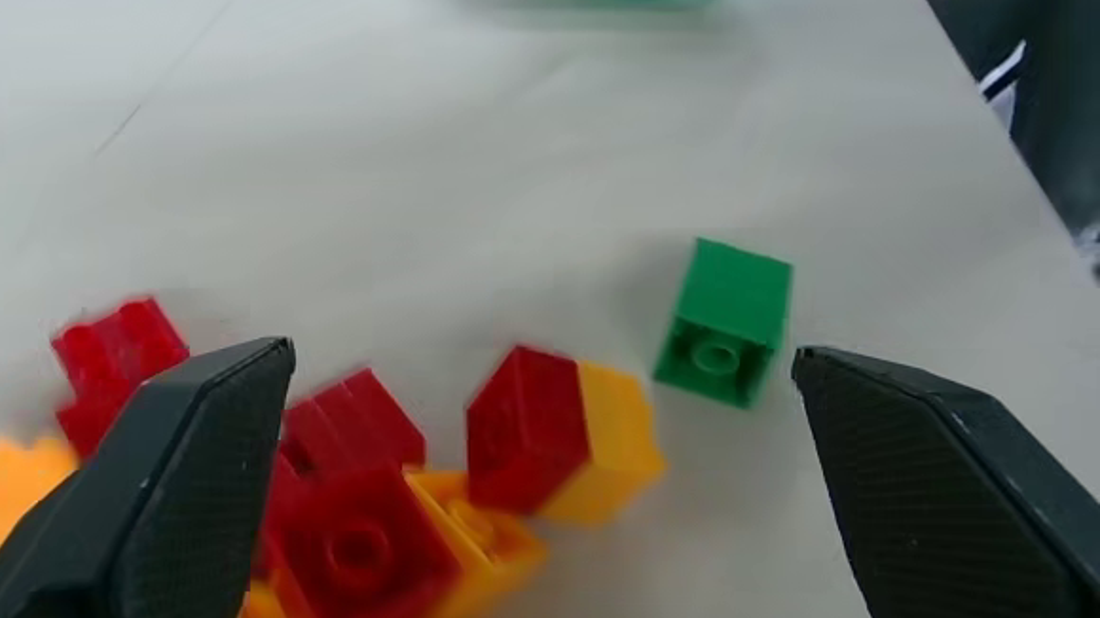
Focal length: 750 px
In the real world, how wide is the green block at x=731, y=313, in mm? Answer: 29 mm
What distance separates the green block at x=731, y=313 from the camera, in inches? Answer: 8.2 in
